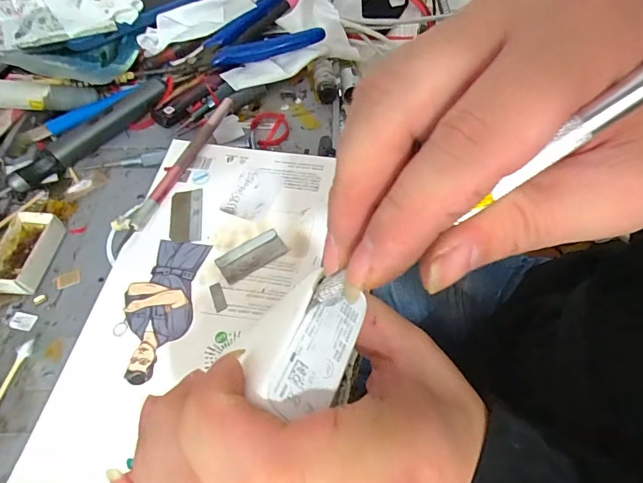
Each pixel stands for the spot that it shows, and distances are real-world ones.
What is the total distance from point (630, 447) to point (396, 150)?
21.6 cm

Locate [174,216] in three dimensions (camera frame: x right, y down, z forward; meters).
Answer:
(-0.091, -0.016, 0.273)

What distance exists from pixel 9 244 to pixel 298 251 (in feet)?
0.562

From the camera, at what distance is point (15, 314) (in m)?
0.256

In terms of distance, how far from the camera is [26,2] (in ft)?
1.150

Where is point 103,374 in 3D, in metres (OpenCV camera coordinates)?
(-0.110, 0.067, 0.226)

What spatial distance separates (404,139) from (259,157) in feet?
0.640

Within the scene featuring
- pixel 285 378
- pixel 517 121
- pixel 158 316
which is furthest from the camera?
pixel 158 316

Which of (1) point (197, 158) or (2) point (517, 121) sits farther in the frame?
(1) point (197, 158)

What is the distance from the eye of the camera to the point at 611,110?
9.4 cm

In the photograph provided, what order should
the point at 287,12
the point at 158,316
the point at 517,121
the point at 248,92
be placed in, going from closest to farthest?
1. the point at 517,121
2. the point at 158,316
3. the point at 248,92
4. the point at 287,12

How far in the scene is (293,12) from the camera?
0.361m

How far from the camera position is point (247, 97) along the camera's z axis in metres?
0.335

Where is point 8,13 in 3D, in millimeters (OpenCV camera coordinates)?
(-244, -179, 347)

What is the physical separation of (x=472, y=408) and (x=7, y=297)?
0.260m

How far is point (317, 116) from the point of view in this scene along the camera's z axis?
0.328 metres

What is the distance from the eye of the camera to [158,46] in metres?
0.369

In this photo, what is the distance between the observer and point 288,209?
27.1 cm

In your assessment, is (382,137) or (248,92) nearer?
(382,137)

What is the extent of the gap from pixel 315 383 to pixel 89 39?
356 mm

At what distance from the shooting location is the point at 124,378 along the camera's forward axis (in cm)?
22.3

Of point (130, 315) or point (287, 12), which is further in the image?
point (287, 12)

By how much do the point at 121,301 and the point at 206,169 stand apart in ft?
0.326
